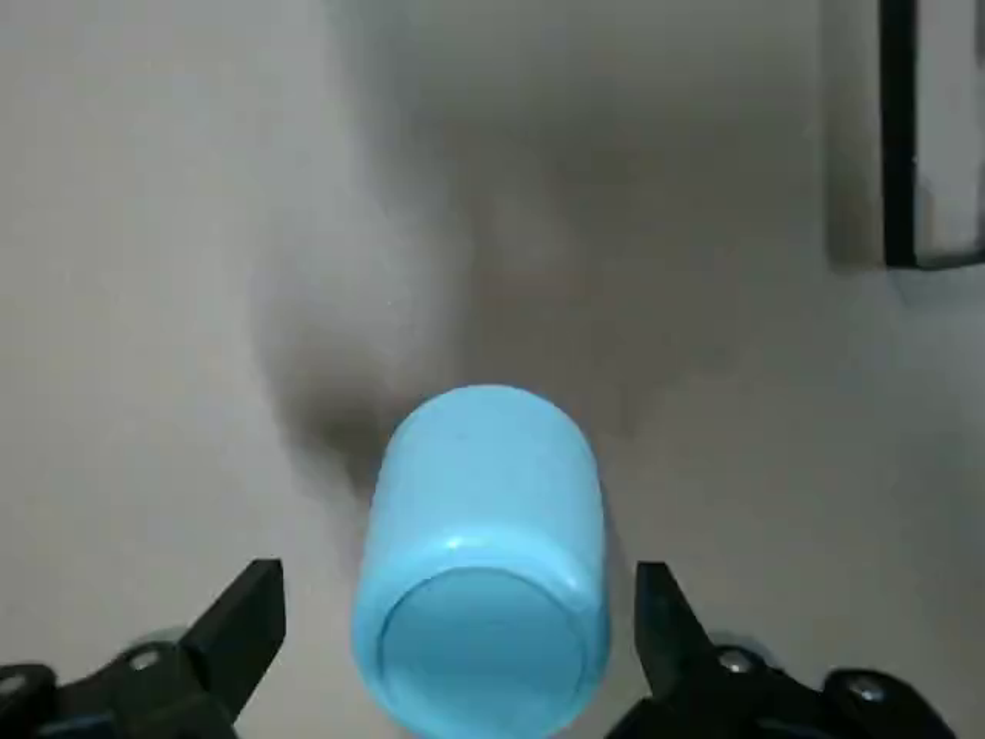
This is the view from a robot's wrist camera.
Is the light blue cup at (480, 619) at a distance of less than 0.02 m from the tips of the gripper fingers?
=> no
